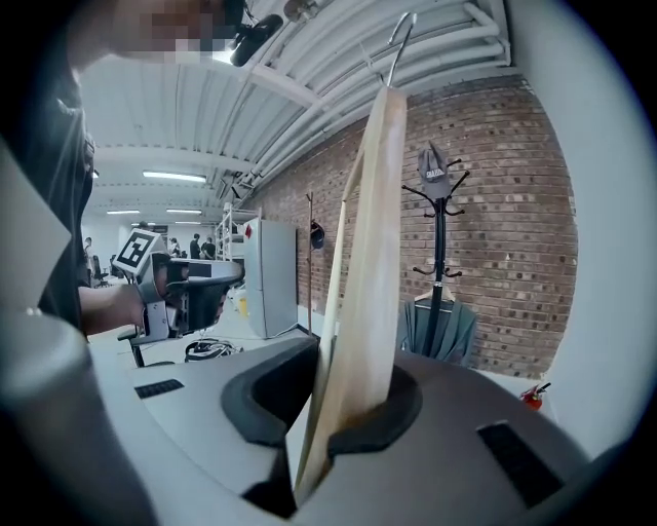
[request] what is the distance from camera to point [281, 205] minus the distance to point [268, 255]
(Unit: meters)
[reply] by 0.63m
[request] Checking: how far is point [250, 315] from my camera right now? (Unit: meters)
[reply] 2.02m.
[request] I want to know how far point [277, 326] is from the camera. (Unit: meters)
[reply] 1.92m or so.
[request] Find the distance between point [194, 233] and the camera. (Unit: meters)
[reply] It's 4.34m away.
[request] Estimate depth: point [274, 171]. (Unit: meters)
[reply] 2.26m.
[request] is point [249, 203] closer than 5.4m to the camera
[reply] Yep
